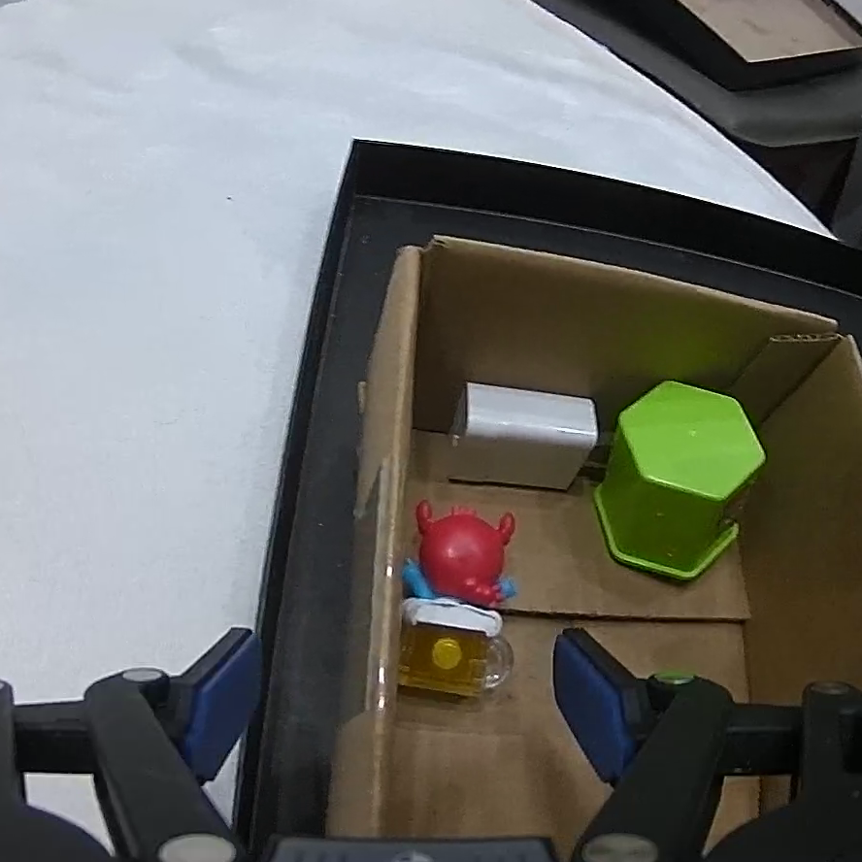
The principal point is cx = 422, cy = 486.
Query: What is the position of the yellow mug toy in centimeters, measured from the camera along the axes x right, y up, z backward?
Result: (1.3, -5.5, -21.5)
